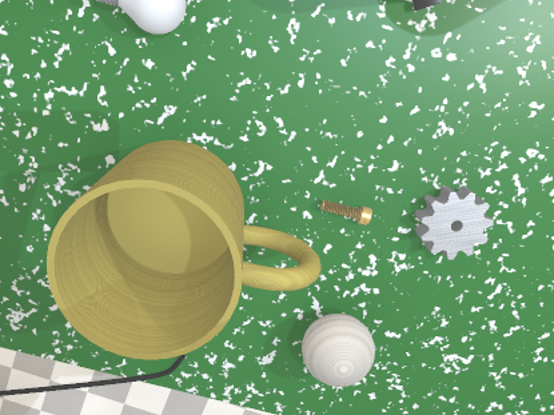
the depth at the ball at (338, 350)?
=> About 0.279 m
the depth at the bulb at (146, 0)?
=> About 0.238 m
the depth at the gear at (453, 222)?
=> About 0.301 m
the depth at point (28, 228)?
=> About 0.291 m
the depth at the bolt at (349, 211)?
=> About 0.290 m
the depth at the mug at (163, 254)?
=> About 0.295 m
